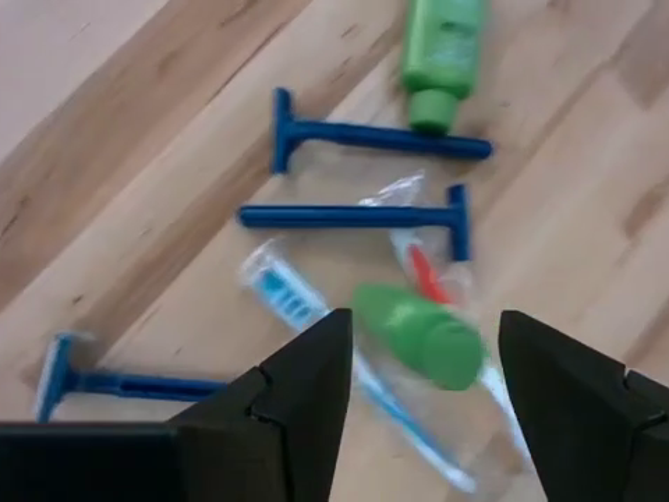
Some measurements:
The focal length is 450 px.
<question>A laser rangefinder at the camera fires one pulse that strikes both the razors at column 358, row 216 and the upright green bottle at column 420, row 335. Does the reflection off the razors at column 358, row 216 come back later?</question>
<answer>Yes</answer>
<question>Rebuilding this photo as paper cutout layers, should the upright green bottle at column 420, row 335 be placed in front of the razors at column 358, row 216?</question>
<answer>Yes</answer>
